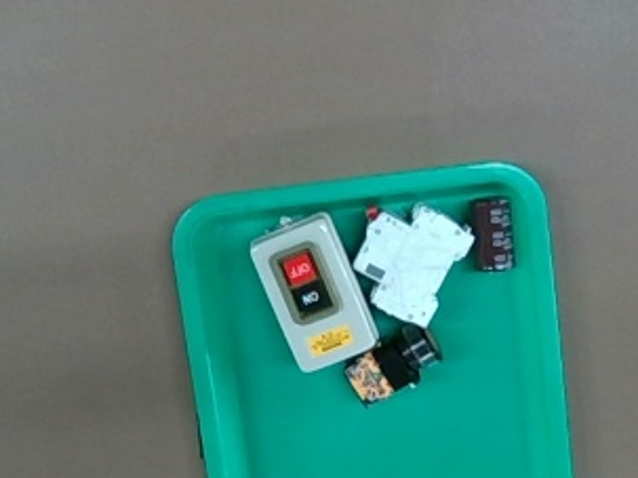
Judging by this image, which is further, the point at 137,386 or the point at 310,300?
the point at 137,386

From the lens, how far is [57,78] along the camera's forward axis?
586mm

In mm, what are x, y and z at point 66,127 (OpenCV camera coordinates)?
(-181, -81, 592)

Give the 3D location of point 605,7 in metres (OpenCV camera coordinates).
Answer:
(0.202, -0.164, 0.561)

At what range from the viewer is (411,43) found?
0.571 metres

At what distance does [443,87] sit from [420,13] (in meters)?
0.054

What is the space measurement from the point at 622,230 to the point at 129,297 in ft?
1.200

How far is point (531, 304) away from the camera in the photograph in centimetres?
58.5

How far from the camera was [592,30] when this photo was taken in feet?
1.850

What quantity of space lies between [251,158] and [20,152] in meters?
0.167

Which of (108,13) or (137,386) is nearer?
(108,13)

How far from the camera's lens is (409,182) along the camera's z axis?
570 mm

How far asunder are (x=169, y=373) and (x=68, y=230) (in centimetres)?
12.9

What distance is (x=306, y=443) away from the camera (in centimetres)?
62.3

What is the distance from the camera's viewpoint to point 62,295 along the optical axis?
24.15 inches

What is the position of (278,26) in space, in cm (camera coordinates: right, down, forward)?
(-2.8, -15.0, 57.3)

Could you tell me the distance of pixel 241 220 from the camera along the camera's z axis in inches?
23.08

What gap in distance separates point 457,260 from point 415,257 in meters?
0.029

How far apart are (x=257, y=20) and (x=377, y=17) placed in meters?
0.085

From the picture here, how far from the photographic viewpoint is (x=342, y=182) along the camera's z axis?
57.2cm
